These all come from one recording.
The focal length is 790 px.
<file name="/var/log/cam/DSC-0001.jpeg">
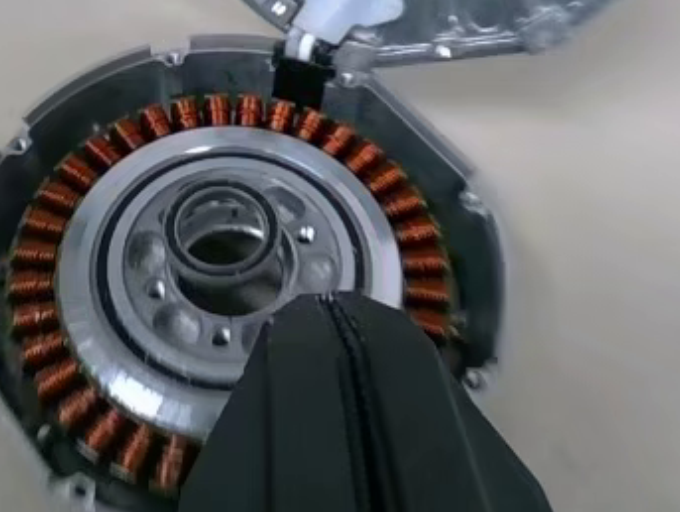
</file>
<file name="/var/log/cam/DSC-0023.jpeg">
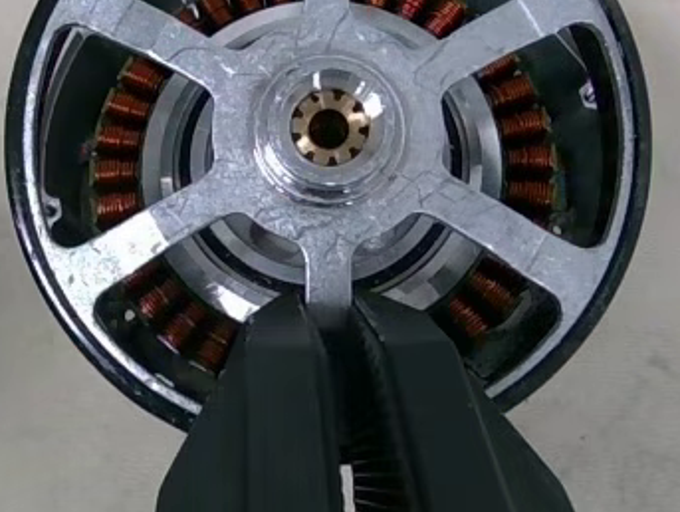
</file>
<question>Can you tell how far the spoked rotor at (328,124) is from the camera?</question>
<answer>Roughly 0.094 metres</answer>
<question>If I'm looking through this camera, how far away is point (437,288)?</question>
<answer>Roughly 0.109 metres</answer>
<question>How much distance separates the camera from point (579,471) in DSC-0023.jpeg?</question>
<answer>Roughly 0.145 metres</answer>
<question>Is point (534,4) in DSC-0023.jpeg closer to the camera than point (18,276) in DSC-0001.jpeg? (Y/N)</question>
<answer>Y</answer>
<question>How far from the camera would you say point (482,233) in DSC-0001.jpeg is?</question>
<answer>Roughly 0.145 metres</answer>
